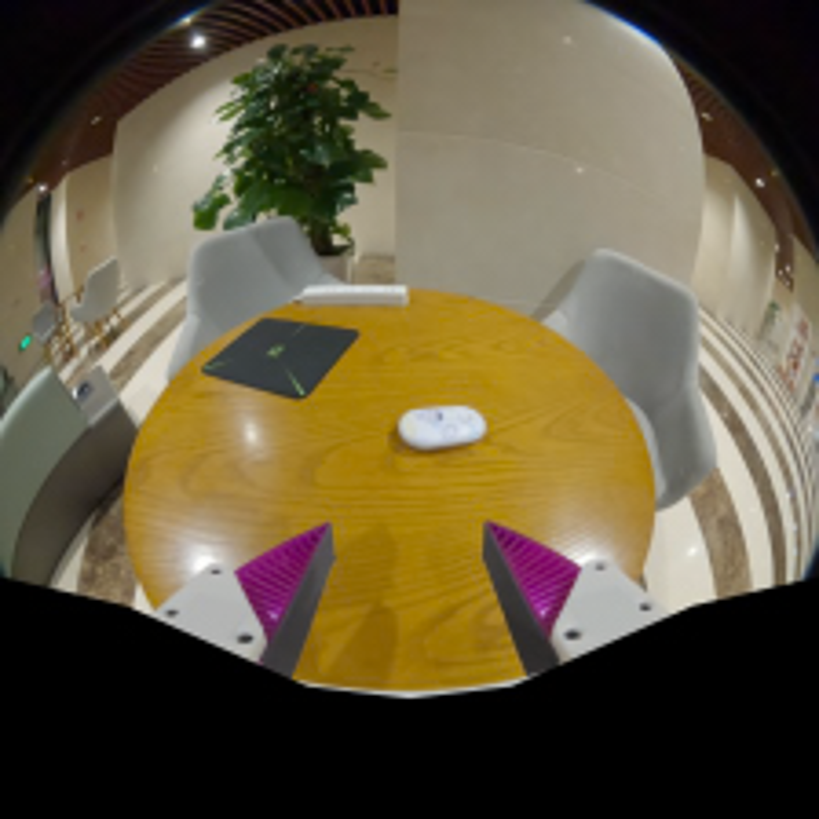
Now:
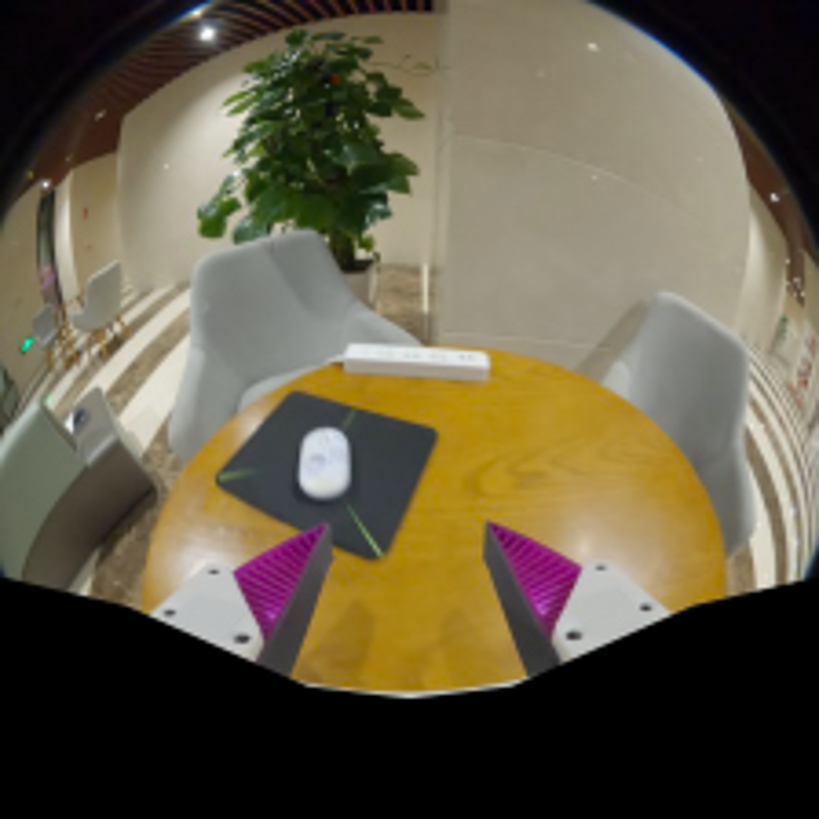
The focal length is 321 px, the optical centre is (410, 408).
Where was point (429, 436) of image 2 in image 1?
[353, 335]
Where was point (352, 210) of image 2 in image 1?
[325, 200]
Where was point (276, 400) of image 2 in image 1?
[250, 323]
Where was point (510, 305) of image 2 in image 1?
[454, 268]
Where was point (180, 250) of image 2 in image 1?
[173, 247]
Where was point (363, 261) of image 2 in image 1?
[339, 246]
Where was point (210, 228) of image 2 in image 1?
[203, 221]
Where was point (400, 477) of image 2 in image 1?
[326, 355]
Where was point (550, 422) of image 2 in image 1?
[451, 327]
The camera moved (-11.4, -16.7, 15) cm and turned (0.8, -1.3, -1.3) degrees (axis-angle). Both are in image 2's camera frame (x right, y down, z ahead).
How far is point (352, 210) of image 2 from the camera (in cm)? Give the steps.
In image 1: (325, 200)
Lens distortion: too large to triangulate
Depth by eye: about 110.7 cm
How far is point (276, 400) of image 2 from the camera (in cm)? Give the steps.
In image 1: (250, 323)
Lens distortion: too large to triangulate
Depth by eye: about 47.1 cm
